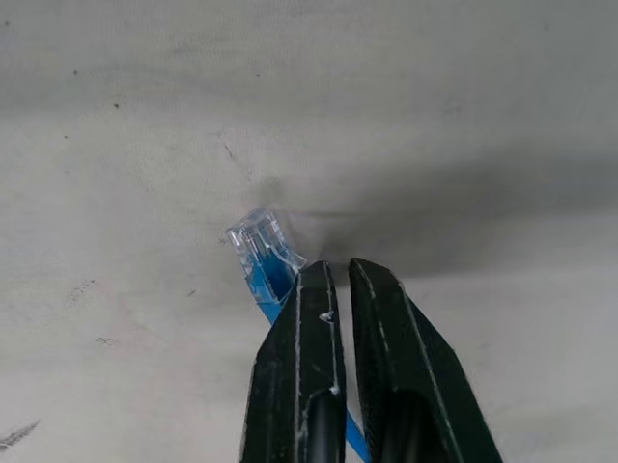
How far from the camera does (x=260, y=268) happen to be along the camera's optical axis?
9.6 cm

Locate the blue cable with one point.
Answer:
(271, 286)

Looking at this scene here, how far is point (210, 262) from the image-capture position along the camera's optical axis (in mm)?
100

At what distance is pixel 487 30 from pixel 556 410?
0.12 metres

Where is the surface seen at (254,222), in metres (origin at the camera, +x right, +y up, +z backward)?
(-0.012, 0.002, -0.095)

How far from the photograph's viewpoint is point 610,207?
0.10 meters

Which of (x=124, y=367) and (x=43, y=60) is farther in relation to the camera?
(x=124, y=367)

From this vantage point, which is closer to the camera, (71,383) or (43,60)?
(43,60)

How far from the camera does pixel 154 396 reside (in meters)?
0.11

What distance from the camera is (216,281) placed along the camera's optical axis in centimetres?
10.2

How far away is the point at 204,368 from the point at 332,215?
0.196 ft

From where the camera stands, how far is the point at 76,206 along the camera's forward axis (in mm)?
93

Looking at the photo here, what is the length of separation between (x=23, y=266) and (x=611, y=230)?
159 millimetres

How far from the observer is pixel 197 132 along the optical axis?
8.7 centimetres

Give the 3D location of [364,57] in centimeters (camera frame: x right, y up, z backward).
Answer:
(1.4, 3.9, -8.5)

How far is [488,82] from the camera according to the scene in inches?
3.51

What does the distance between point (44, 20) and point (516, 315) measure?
0.455 feet
